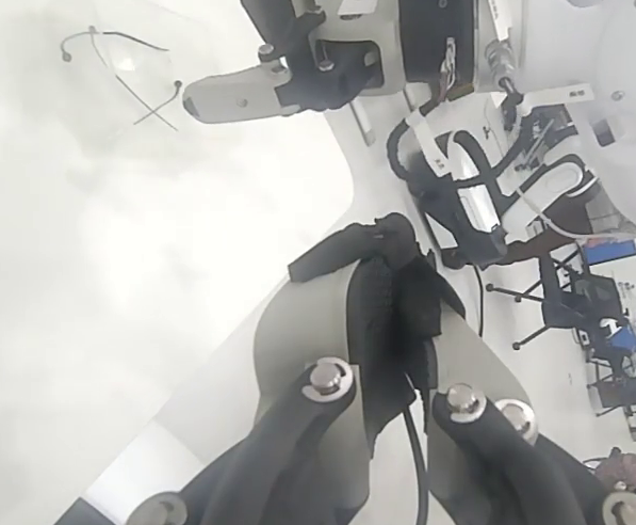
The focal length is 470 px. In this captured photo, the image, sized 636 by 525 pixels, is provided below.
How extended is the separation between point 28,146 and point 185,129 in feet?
0.401

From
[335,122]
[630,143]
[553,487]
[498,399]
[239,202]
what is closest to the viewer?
[553,487]

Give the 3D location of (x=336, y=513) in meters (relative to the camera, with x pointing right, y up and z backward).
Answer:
(0.005, -0.048, -0.090)

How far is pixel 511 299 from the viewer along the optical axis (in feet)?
10.894

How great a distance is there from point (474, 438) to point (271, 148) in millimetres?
438

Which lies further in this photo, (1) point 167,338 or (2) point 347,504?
(1) point 167,338

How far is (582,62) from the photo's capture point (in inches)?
8.57

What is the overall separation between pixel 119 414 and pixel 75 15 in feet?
0.850

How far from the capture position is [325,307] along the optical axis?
0.369ft

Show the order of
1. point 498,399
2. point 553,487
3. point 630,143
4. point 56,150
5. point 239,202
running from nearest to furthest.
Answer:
point 553,487, point 498,399, point 630,143, point 56,150, point 239,202

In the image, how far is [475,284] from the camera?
2.817 meters

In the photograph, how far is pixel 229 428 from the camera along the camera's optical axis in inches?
46.87

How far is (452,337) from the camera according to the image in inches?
4.18

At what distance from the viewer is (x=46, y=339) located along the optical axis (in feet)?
0.940

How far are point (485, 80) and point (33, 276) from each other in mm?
265

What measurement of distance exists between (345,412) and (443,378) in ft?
0.073

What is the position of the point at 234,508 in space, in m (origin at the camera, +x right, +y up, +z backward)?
(-0.011, -0.037, -0.073)

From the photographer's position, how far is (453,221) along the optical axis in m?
2.303

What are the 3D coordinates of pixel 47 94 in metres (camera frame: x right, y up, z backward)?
(-0.154, 0.099, -0.324)

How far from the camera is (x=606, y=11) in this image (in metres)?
0.202

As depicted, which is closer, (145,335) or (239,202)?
(145,335)

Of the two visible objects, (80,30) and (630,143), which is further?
(80,30)

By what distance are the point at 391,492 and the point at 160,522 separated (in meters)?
1.754
